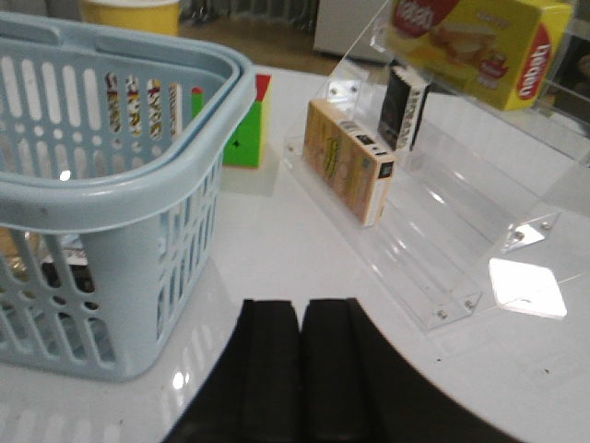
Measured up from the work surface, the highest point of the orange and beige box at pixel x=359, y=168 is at ninety millimetres.
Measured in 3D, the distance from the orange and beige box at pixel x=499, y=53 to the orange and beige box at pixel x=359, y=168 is one hundred sixty-six millimetres.
